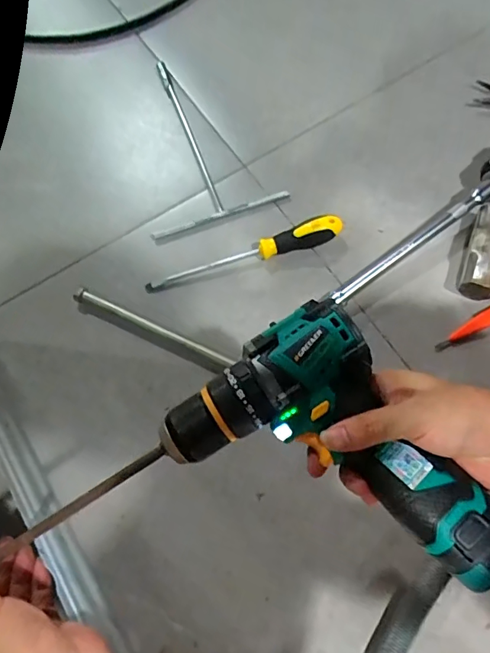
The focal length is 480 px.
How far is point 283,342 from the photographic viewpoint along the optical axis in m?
0.32

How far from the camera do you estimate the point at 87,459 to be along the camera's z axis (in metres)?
0.52

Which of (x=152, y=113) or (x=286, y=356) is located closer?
(x=286, y=356)

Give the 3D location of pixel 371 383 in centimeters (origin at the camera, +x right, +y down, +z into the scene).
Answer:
(8.7, 3.9, 32.7)

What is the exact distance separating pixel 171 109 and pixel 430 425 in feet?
1.92

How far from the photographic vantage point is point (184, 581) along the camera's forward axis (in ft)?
1.56

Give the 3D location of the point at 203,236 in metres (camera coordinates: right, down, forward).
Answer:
(-0.053, -0.115, 0.609)

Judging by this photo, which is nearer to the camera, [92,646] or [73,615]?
[92,646]

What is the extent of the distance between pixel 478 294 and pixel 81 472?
0.48 m

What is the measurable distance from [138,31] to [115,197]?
1.049ft

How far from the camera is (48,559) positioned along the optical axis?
34.3cm

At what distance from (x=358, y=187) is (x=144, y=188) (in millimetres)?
289

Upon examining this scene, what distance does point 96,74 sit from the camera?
2.428 ft

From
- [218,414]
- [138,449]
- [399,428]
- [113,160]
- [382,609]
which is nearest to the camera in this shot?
[399,428]

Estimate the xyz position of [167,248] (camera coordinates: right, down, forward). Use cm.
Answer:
(-9.8, -9.8, 59.8)

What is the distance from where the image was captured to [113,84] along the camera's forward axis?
0.73 m

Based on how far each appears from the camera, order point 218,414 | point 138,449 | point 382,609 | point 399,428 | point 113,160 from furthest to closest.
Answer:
point 113,160 > point 138,449 > point 382,609 > point 218,414 > point 399,428

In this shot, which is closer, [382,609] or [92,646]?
[92,646]

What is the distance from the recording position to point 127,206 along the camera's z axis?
2.139 feet

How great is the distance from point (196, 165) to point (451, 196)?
13.34 inches

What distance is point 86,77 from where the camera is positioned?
0.74 m

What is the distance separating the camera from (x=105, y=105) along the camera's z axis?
0.71 meters

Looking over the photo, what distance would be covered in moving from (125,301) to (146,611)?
335 millimetres
